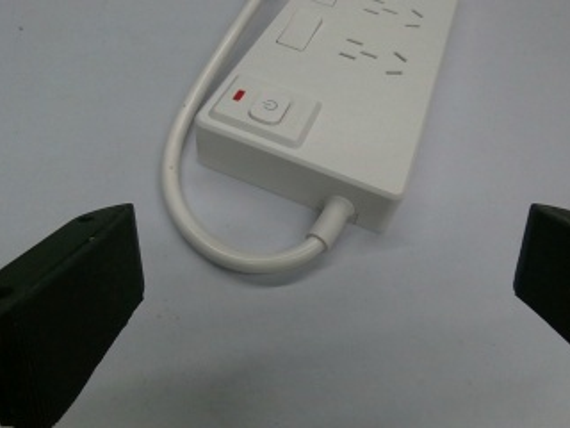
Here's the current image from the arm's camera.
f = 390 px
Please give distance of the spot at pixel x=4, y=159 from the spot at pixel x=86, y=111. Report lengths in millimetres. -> 39 mm
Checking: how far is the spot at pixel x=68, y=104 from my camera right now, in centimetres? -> 18.3 cm
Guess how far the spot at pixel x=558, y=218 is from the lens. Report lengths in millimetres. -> 80 mm
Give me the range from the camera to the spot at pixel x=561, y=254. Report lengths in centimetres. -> 7.9 cm
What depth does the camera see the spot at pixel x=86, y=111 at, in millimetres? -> 182 mm
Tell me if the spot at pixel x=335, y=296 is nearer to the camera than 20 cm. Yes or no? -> Yes
